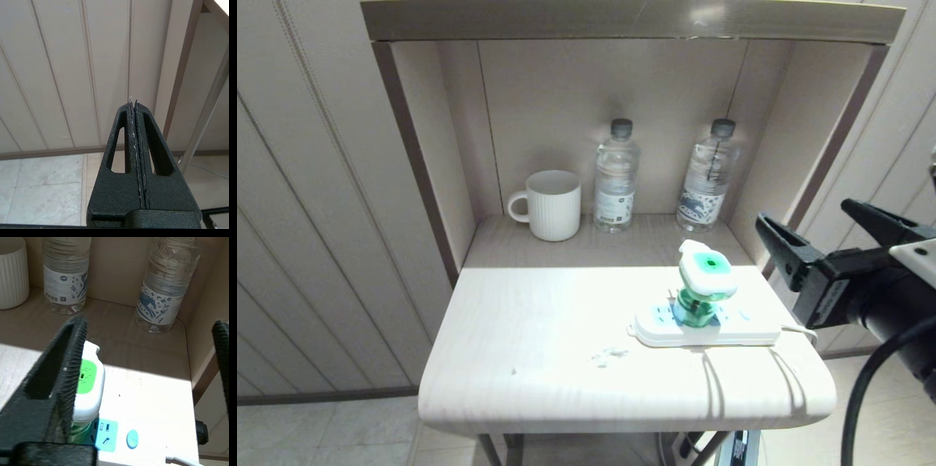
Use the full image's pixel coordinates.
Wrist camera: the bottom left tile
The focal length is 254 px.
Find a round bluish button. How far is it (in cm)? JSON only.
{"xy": [132, 439], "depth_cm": 27.2}
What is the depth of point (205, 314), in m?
0.364
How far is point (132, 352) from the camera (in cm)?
37.6
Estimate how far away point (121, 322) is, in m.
0.425
